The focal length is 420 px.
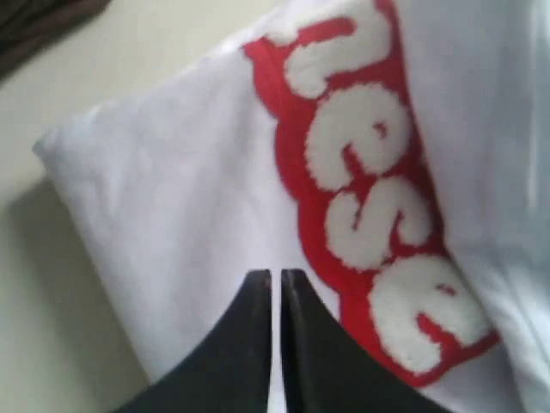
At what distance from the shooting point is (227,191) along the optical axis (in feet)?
0.63

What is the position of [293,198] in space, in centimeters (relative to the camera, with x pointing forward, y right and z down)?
(19.6, 0.9, 0.5)

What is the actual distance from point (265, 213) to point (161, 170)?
0.05 metres

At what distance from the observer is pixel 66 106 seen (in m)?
0.20

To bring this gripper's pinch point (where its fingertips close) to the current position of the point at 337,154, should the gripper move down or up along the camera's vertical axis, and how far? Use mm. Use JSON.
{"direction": "up", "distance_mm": 48}

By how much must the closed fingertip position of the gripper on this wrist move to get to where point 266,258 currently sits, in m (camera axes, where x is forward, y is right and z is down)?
(0.066, -0.005, -0.001)

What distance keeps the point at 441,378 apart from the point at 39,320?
0.555 feet

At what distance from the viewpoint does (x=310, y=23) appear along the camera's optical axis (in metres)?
0.22

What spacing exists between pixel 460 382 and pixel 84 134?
19.5 cm

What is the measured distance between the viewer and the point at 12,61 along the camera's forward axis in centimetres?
19.7

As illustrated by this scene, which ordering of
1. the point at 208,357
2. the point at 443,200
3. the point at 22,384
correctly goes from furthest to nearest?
the point at 443,200 → the point at 22,384 → the point at 208,357

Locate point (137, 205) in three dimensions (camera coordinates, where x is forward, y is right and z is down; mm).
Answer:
(182, -58, 8)

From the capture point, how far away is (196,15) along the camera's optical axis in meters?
0.22

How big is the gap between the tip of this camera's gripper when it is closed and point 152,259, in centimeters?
7.7

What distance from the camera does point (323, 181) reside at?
0.655 ft

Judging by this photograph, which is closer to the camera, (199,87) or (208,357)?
(208,357)

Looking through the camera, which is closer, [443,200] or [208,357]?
[208,357]

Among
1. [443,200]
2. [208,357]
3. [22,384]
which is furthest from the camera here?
[443,200]

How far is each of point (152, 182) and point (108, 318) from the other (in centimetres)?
5.9

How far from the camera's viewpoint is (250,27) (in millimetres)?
225

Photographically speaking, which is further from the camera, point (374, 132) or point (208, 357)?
point (374, 132)

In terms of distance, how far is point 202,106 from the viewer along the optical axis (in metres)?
0.20

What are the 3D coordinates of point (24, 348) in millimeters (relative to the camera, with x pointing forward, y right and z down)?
(170, -99, 64)

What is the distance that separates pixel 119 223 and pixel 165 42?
98 mm

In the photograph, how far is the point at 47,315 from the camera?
17.5cm

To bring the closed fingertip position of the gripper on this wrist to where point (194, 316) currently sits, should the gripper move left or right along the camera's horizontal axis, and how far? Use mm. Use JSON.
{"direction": "left", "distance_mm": 34}

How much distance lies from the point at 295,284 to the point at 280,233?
0.286 feet
